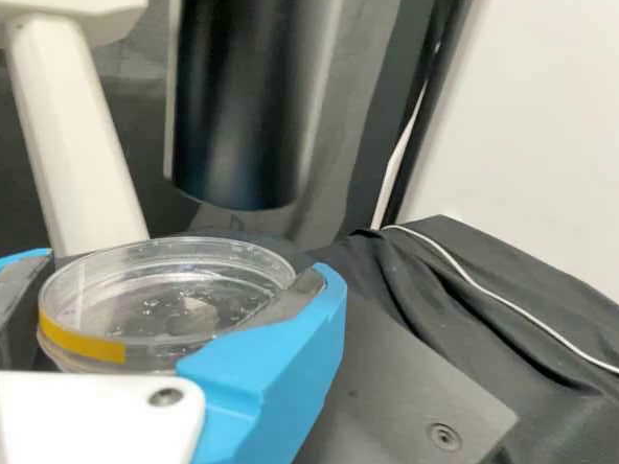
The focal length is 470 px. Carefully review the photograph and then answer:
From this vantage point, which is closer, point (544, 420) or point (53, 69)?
point (53, 69)

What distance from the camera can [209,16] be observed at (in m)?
0.111

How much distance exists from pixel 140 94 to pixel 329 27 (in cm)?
60.4

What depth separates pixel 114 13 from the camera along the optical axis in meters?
0.276

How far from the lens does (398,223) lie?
893 millimetres

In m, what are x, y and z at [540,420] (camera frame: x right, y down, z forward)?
(0.215, 0.176, 0.441)

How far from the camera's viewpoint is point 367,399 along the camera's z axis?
0.192 metres

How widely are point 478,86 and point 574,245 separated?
27.9 centimetres

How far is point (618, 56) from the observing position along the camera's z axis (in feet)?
1.961

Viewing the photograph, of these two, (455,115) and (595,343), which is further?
(455,115)

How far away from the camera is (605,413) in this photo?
458mm

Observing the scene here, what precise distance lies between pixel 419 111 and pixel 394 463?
70.9cm

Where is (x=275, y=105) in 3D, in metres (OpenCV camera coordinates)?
(-0.009, -0.032, 0.120)

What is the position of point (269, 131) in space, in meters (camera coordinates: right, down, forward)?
(-0.011, -0.026, 0.123)

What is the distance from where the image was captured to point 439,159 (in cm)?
80.6

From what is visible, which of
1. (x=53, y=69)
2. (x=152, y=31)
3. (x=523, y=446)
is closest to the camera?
(x=53, y=69)

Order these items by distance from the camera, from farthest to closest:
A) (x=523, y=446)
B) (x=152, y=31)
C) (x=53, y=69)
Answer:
(x=152, y=31) → (x=523, y=446) → (x=53, y=69)

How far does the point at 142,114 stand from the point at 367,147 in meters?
0.388

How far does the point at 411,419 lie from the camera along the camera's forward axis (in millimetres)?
186

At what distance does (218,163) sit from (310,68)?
0.034m

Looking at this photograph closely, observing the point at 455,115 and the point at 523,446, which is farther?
the point at 455,115

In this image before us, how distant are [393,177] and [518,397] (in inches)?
19.13

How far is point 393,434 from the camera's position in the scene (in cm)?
17.9
